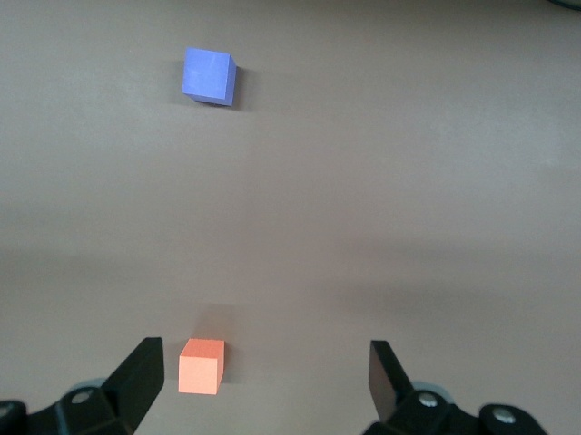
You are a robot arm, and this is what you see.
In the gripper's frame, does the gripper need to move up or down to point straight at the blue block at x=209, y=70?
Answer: It's up.
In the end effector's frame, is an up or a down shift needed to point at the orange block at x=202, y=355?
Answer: You'd move down.
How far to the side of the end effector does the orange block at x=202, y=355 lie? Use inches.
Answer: Something like 5.0 inches left.
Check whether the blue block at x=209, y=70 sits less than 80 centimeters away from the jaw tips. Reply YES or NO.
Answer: YES.
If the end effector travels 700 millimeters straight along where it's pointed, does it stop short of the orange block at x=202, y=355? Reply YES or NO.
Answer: NO.
